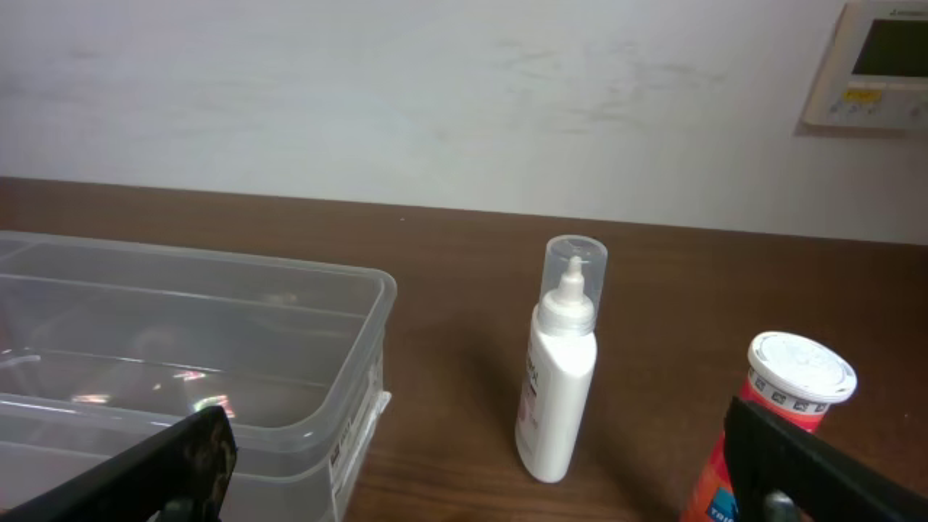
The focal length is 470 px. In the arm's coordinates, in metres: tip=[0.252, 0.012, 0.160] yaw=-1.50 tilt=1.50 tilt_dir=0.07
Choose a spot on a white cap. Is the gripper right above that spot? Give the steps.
White cap: pixel (801, 367)
Spot straight below the gripper: below the image
Error right in the image ≈ 0.126 m
Error up in the image ≈ 0.065 m
Image right, in the arm's axes = (cos(yaw), sin(yaw)) = (cos(-1.50), sin(-1.50)) = (0.071, -0.997)
Image up, in the arm's axes = (-sin(yaw), cos(yaw)) = (0.997, 0.071)
Move = error right * image right + error up * image up = 0.126 * (0.071, -0.997) + 0.065 * (0.997, 0.071) = (0.074, -0.121) m
New position = tip + move = (0.252, 0.012) + (0.074, -0.121) = (0.326, -0.109) m
Distance to move = sqrt(0.074^2 + (-0.121)^2) = 0.142 m
Lined up (within 0.02 m)? 0.142 >= 0.02, so no
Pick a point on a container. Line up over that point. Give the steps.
Container: pixel (152, 332)
Spot straight below the gripper: below the image
Error right in the image ≈ -0.213 m
Error up in the image ≈ 0.195 m
Image right, in the arm's axes = (cos(yaw), sin(yaw)) = (cos(-1.50), sin(-1.50)) = (0.071, -0.997)
Image up, in the arm's axes = (-sin(yaw), cos(yaw)) = (0.997, 0.071)
Move = error right * image right + error up * image up = -0.213 * (0.071, -0.997) + 0.195 * (0.997, 0.071) = (0.179, 0.226) m
New position = tip + move = (0.252, 0.012) + (0.179, 0.226) = (0.431, 0.238) m
Distance to move = sqrt(0.179^2 + 0.226^2) = 0.288 m
Already lined up (within 0.02 m)? 0.288 >= 0.02, so no
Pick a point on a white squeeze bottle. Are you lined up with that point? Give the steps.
White squeeze bottle: pixel (561, 341)
Spot straight below the gripper: below the image
Error right in the image ≈ 0.053 m
Error up in the image ≈ 0.123 m
Image right, in the arm's axes = (cos(yaw), sin(yaw)) = (cos(-1.50), sin(-1.50)) = (0.071, -0.997)
Image up, in the arm's axes = (-sin(yaw), cos(yaw)) = (0.997, 0.071)
Move = error right * image right + error up * image up = 0.053 * (0.071, -0.997) + 0.123 * (0.997, 0.071) = (0.126, -0.044) m
New position = tip + move = (0.252, 0.012) + (0.126, -0.044) = (0.378, -0.032) m
Distance to move = sqrt(0.126^2 + (-0.044)^2) = 0.133 m
Lined up (within 0.02 m)? 0.133 >= 0.02, so no
